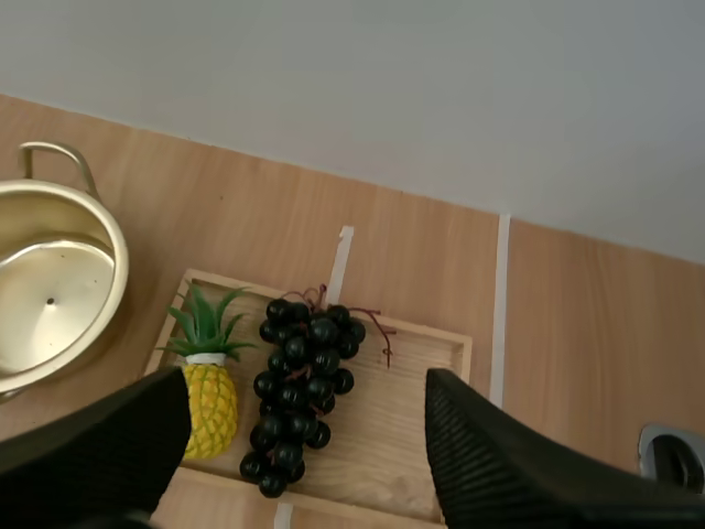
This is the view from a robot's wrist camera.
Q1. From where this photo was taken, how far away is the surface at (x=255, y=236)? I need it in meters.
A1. 0.416

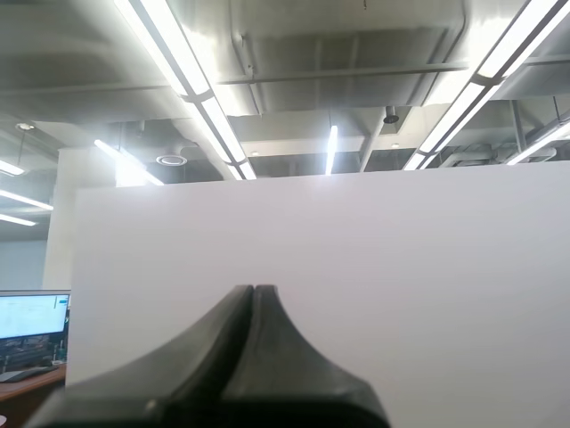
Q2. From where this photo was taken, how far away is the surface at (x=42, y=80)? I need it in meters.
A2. 2.510

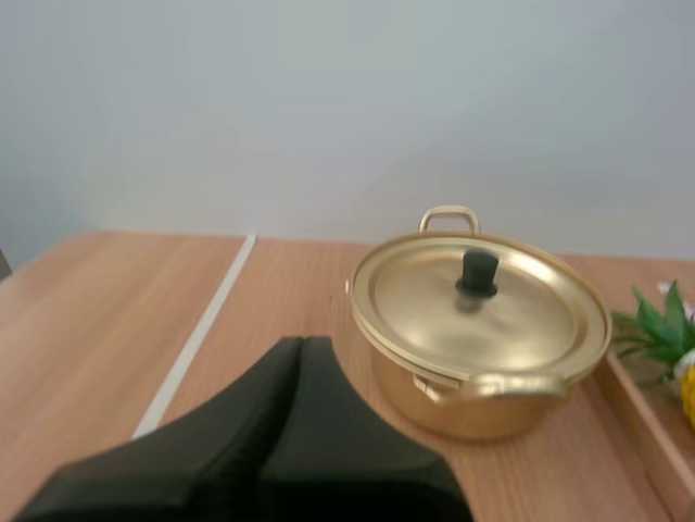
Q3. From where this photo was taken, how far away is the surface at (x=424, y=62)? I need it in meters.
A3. 0.400

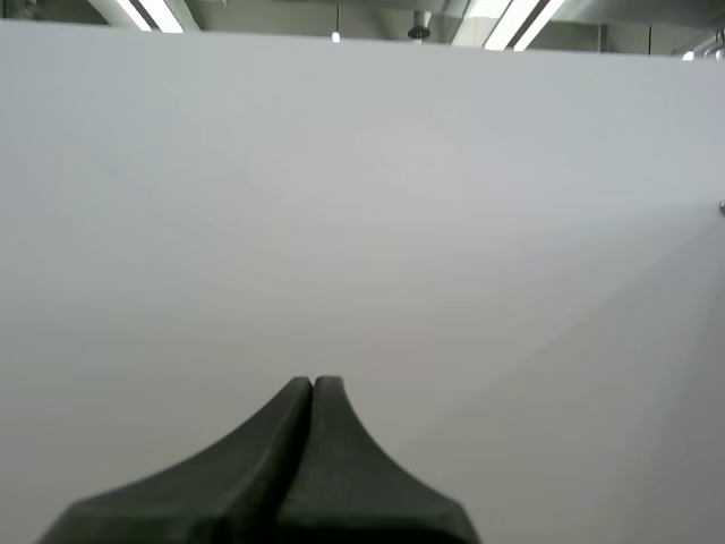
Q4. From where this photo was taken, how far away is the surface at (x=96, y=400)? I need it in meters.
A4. 0.421

